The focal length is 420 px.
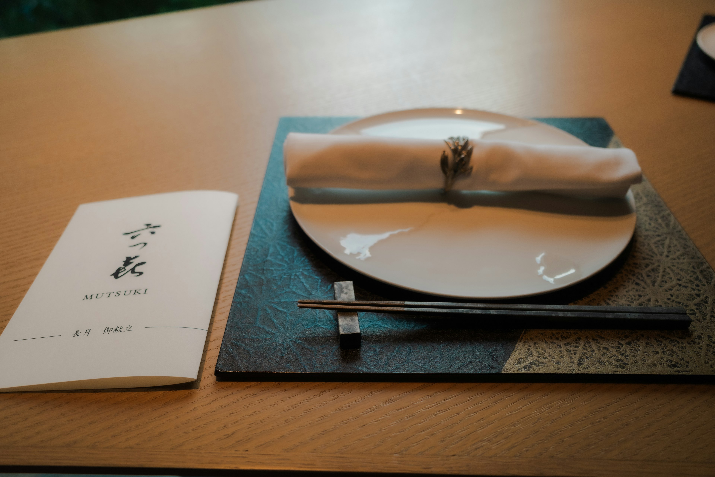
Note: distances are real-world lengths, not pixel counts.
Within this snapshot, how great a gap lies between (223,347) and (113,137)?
430mm

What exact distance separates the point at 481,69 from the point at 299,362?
0.64 metres

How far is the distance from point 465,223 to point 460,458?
0.21 meters

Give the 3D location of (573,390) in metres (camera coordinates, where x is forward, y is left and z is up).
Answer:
(0.31, -0.16, -0.11)

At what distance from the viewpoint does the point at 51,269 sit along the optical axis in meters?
0.39

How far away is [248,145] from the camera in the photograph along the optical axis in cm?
58

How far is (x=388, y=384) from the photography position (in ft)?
1.03

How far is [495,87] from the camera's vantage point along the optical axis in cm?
69

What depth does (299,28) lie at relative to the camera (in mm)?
880

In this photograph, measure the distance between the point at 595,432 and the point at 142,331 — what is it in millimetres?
339

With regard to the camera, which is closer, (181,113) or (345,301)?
(345,301)

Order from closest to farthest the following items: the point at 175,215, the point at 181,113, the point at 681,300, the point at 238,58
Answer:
the point at 681,300
the point at 175,215
the point at 181,113
the point at 238,58

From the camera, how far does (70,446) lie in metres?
0.28

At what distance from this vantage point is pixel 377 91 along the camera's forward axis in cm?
69

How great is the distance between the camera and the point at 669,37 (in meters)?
0.82

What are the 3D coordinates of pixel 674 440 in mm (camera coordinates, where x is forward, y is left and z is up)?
(282, -214, -137)

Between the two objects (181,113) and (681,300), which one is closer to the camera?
(681,300)

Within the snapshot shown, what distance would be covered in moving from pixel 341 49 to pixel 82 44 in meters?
0.53

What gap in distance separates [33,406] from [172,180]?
11.4 inches

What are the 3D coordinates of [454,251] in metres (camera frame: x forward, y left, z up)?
(0.38, -0.09, -0.01)

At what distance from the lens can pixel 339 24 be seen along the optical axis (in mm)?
893

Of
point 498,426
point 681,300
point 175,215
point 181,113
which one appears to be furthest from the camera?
point 181,113

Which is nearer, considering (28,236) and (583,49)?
(28,236)
